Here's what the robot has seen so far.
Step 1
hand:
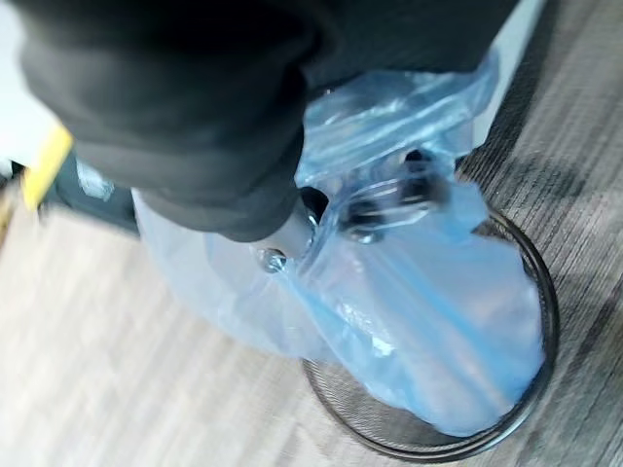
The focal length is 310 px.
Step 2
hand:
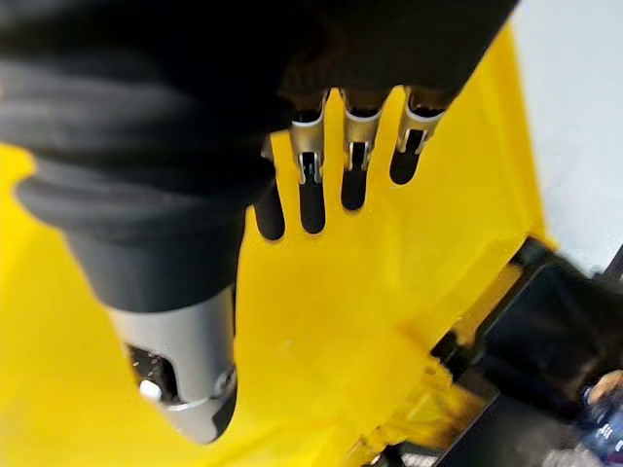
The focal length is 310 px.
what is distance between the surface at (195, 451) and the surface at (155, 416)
0.043 m
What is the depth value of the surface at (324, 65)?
0.063 m
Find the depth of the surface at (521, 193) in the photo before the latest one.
0.465 m
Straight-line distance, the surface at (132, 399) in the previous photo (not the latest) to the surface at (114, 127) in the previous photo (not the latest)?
1.070 m
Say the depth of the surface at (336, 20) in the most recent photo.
0.053 m
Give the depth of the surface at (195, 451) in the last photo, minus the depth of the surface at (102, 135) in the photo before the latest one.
0.146 m
